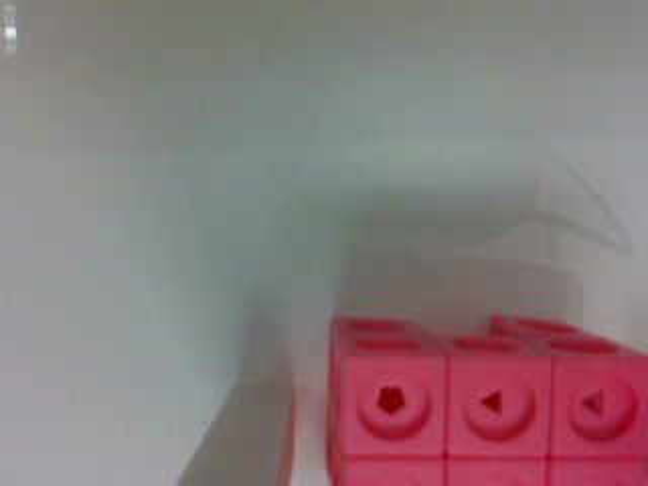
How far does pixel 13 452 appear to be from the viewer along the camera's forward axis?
14.6cm

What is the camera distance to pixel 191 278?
0.480 ft

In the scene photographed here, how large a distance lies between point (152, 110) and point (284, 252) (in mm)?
45

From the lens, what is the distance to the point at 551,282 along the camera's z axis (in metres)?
0.152

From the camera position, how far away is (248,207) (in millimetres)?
146

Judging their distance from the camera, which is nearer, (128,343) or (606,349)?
(606,349)

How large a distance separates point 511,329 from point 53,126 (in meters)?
0.113

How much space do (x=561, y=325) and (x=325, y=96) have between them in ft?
0.254

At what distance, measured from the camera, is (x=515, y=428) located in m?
0.117

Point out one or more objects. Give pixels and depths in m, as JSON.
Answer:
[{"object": "pink block", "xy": [484, 403], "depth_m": 0.118}]

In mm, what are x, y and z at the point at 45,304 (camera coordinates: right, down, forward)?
(-65, 15, 145)

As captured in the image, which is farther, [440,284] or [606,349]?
[440,284]

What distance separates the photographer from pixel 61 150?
0.469 ft

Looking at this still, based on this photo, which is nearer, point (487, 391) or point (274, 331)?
point (487, 391)

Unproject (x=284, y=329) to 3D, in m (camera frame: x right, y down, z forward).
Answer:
(-0.010, 0.021, 0.149)

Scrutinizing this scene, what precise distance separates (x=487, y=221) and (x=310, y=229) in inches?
1.68

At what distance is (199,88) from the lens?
14.4 cm

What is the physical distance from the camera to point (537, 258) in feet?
0.496
